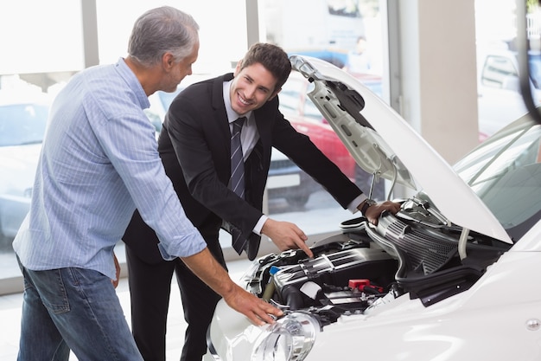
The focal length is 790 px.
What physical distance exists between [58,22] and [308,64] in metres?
3.65

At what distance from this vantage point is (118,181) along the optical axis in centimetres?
207

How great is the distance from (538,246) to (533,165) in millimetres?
551

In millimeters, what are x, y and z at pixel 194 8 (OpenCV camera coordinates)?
(-583, -1311, 6008)

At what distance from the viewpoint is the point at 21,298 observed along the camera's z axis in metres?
5.31

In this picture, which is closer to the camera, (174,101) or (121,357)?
(121,357)

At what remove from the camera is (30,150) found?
5.48 m

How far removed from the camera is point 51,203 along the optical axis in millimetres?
2029

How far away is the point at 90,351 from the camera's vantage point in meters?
2.04

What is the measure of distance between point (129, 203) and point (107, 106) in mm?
287

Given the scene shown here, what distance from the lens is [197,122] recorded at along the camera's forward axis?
2.77m

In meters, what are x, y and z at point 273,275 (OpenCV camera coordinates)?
(0.01, 0.31, 2.53)

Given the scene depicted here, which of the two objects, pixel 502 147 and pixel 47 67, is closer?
pixel 502 147

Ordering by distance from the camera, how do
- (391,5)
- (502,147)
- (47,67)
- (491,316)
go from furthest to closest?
(391,5) > (47,67) > (502,147) > (491,316)

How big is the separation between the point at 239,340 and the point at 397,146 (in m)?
0.68

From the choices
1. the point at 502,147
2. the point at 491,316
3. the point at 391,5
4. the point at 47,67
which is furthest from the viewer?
the point at 391,5

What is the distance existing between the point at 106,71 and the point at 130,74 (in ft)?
0.21

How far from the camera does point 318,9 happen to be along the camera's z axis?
6.43 meters

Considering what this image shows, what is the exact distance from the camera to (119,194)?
6.85 ft

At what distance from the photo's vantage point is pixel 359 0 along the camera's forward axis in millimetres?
6637

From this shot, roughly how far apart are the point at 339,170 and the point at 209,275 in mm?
1007

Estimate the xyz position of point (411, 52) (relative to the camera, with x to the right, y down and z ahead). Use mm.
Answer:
(1185, -1073, 6609)

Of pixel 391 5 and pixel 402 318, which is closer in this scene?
pixel 402 318
